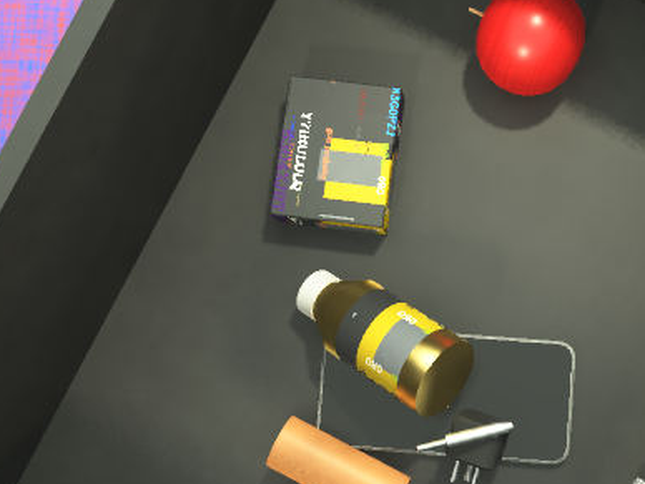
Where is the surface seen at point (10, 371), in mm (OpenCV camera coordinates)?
(-172, 72, 704)

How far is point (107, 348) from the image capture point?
80.7cm

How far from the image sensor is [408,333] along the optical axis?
709 millimetres

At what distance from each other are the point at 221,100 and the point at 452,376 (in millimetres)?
242

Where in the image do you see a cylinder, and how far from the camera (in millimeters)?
[338,471], 738 millimeters

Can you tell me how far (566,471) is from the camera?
29.78 inches

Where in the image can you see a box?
(338,155)

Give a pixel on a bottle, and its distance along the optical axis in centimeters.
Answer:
[388, 341], 71.0 centimeters

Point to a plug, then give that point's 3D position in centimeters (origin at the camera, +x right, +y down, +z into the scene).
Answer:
[469,436], at (8.5, 11.3, 71.4)

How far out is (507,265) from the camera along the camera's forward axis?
2.558 feet

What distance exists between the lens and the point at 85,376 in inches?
31.75

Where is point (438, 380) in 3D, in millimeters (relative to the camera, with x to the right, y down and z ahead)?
(66, 79, 707)

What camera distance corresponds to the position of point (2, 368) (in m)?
0.691

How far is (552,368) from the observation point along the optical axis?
2.489ft

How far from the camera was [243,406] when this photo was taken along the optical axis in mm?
790
